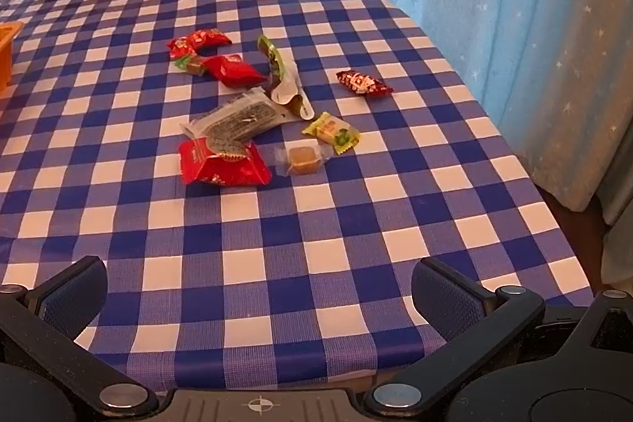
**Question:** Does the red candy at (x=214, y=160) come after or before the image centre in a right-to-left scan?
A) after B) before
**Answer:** A) after

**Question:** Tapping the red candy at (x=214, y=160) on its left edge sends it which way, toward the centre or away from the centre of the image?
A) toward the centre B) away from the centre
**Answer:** A) toward the centre

